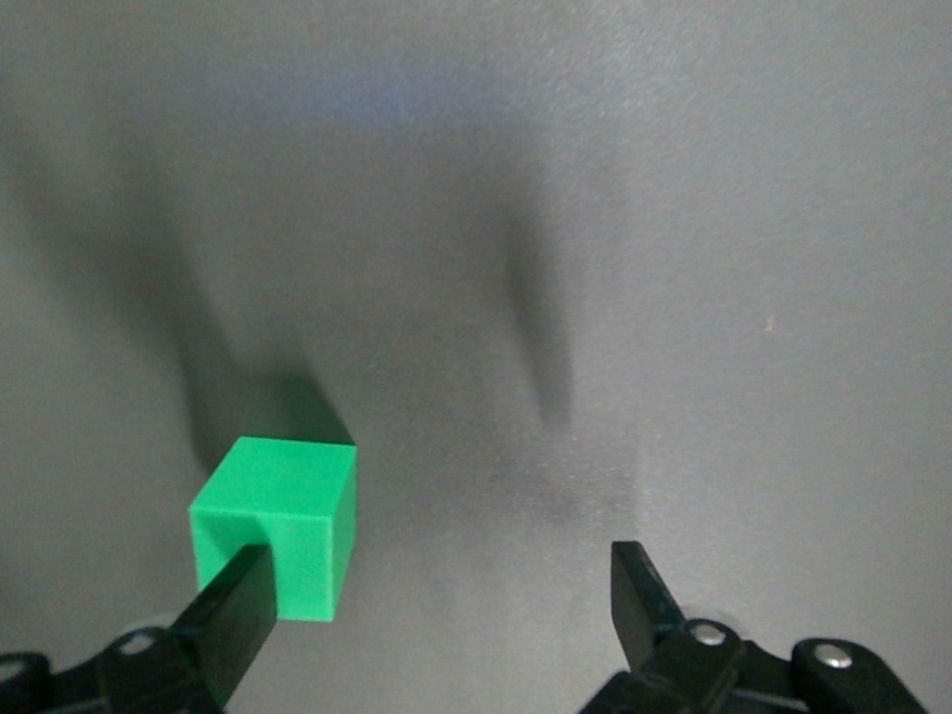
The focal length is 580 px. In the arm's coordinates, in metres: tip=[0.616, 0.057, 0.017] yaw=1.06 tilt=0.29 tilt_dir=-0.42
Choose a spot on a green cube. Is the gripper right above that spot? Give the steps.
Green cube: at (283, 494)
Going straight down, the gripper lands at: (446, 537)
Error right in the picture ≈ -0.040 m
Error up in the picture ≈ 0.034 m
Picture right, in the arm's axes = (cos(yaw), sin(yaw)) = (cos(1.06), sin(1.06)) = (0.489, 0.872)
Picture up, in the arm's axes = (-sin(yaw), cos(yaw)) = (-0.872, 0.489)
Move = error right × picture right + error up × picture up = -0.040 × (0.489, 0.872) + 0.034 × (-0.872, 0.489) = (-0.049, -0.018) m
New position = tip + move = (0.616, 0.057) + (-0.049, -0.018) = (0.567, 0.039) m
Length of the move = √((-0.049)² + (-0.018)²) = 0.052 m
Lined up (within 0.02 m)? 0.052 ≥ 0.02, so no
